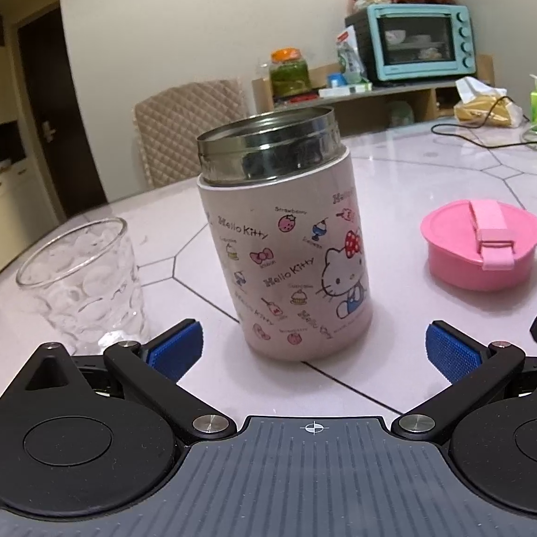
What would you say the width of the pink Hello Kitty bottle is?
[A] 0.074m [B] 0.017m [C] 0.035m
A
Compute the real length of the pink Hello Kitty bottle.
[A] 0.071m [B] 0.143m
B
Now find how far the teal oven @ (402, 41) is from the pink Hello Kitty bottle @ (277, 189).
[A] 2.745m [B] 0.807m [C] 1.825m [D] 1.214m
D
